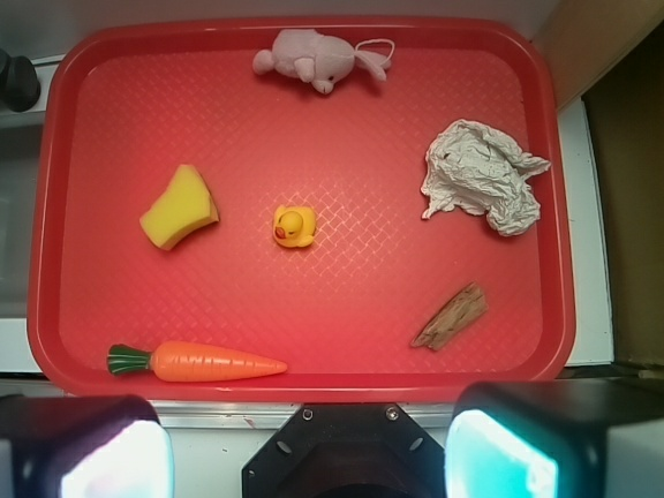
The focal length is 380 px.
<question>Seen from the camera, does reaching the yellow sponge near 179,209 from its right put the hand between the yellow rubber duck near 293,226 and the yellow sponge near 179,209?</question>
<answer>Yes.</answer>
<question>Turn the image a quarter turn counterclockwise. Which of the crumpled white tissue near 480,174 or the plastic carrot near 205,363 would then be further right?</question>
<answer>The plastic carrot.</answer>
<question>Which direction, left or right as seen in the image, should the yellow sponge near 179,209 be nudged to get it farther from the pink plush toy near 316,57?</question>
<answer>Left.</answer>
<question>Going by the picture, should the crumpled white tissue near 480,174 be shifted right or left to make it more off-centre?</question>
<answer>Right.</answer>
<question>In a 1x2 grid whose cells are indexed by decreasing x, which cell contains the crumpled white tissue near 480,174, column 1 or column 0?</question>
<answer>Column 0.</answer>
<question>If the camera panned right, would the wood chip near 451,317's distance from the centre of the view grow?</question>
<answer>No.</answer>
